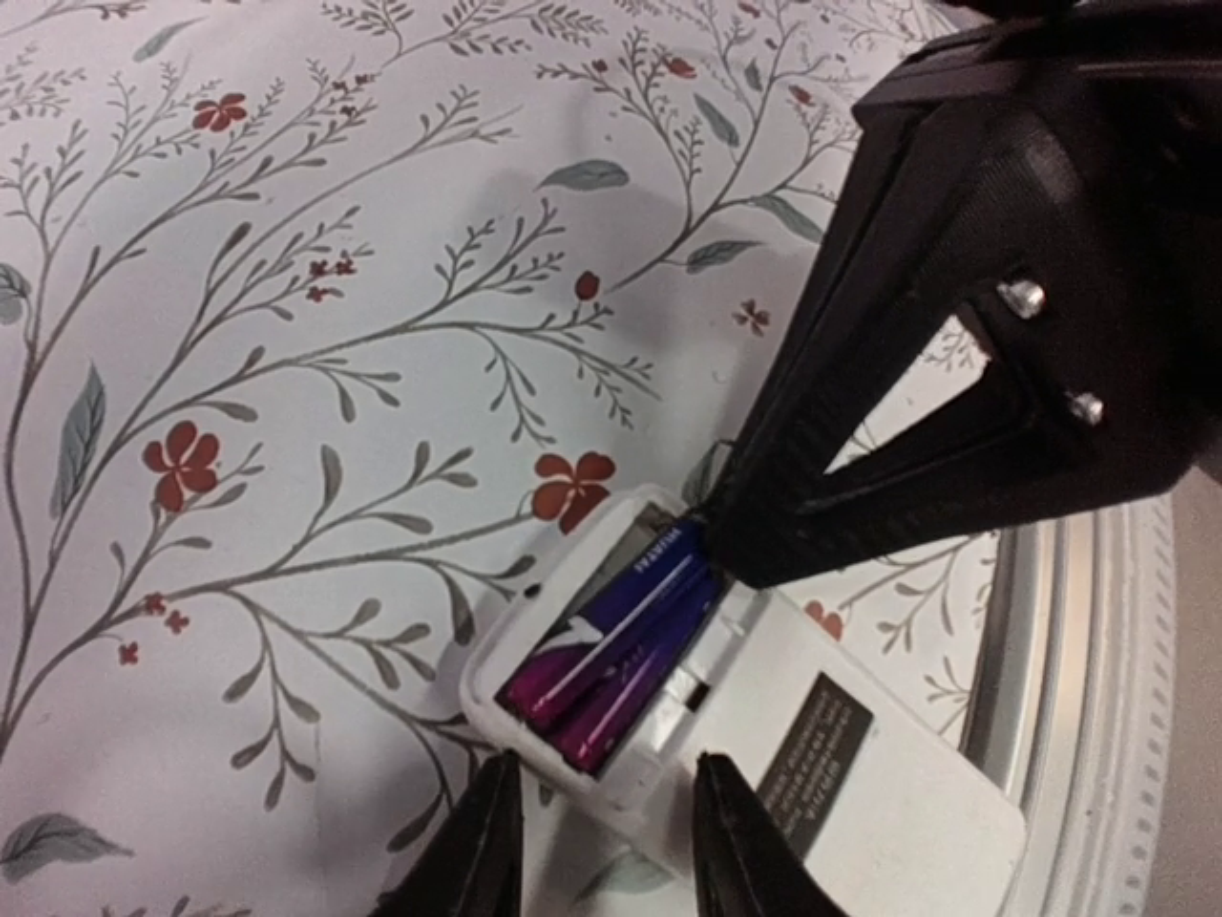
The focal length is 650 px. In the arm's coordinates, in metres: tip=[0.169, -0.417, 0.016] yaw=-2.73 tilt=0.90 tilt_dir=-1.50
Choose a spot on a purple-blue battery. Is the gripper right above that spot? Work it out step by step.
Purple-blue battery: pixel (608, 715)
Going straight down, the gripper lands at: (604, 779)
Gap right in the picture ≈ 0.000 m
Gap up in the picture ≈ 0.011 m
Picture right, in the arm's axes = (cos(yaw), sin(yaw)) = (cos(-2.73), sin(-2.73)) = (-0.916, -0.400)
Picture up, in the arm's axes = (-sin(yaw), cos(yaw)) = (0.400, -0.916)
Move = gap right × picture right + gap up × picture up = 0.000 × (-0.916, -0.400) + 0.011 × (0.400, -0.916) = (0.004, -0.010) m
Goal = tip + move = (0.169, -0.417) + (0.004, -0.010) = (0.173, -0.427) m
Length of the move = √(0.004² + (-0.010)²) = 0.011 m
Lined up (within 0.02 m)? 0.011 < 0.02, so yes
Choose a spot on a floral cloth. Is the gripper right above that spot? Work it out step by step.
Floral cloth: pixel (379, 281)
Going straight down, the gripper lands at: (604, 779)
Gap right in the picture ≈ -0.044 m
Gap up in the picture ≈ 0.091 m
Picture right, in the arm's axes = (cos(yaw), sin(yaw)) = (cos(-2.73), sin(-2.73)) = (-0.916, -0.400)
Picture up, in the arm's axes = (-sin(yaw), cos(yaw)) = (0.400, -0.916)
Move = gap right × picture right + gap up × picture up = -0.044 × (-0.916, -0.400) + 0.091 × (0.400, -0.916) = (0.077, -0.066) m
Goal = tip + move = (0.169, -0.417) + (0.077, -0.066) = (0.246, -0.483) m
Length of the move = √(0.077² + (-0.066)²) = 0.101 m
Lined up (within 0.02 m)? 0.101 ≥ 0.02, so no
